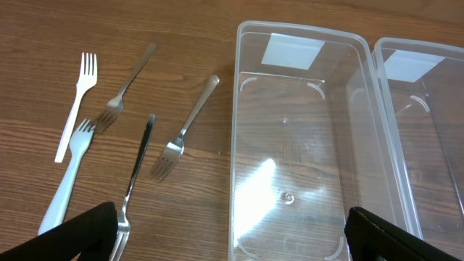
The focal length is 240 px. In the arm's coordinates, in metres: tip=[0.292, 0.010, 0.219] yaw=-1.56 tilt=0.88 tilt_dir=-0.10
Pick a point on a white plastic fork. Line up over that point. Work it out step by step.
White plastic fork: at (89, 69)
Going straight down, the gripper lands at: (209, 227)
Error right in the picture ≈ -0.201 m
Error up in the picture ≈ 0.229 m
Picture right, in the arm's axes = (cos(yaw), sin(yaw)) = (cos(-1.56), sin(-1.56)) = (0.011, -1.000)
Picture up, in the arm's axes = (-sin(yaw), cos(yaw)) = (1.000, 0.011)
Move = error right * picture right + error up * picture up = -0.201 * (0.011, -1.000) + 0.229 * (1.000, 0.011) = (0.227, 0.204) m
New position = tip + move = (0.292, 0.010) + (0.227, 0.204) = (0.519, 0.214) m
Length of the move = sqrt(0.227^2 + 0.204^2) = 0.305 m
Already lined up (within 0.02 m)? 0.305 >= 0.02, so no
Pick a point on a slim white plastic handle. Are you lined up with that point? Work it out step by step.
Slim white plastic handle: at (67, 134)
Going straight down, the gripper lands at: (209, 227)
Error right in the picture ≈ -0.205 m
Error up in the picture ≈ 0.118 m
Picture right, in the arm's axes = (cos(yaw), sin(yaw)) = (cos(-1.56), sin(-1.56)) = (0.011, -1.000)
Picture up, in the arm's axes = (-sin(yaw), cos(yaw)) = (1.000, 0.011)
Move = error right * picture right + error up * picture up = -0.205 * (0.011, -1.000) + 0.118 * (1.000, 0.011) = (0.116, 0.206) m
New position = tip + move = (0.292, 0.010) + (0.116, 0.206) = (0.408, 0.216) m
Length of the move = sqrt(0.116^2 + 0.206^2) = 0.236 m
Lined up (within 0.02 m)? 0.236 >= 0.02, so no
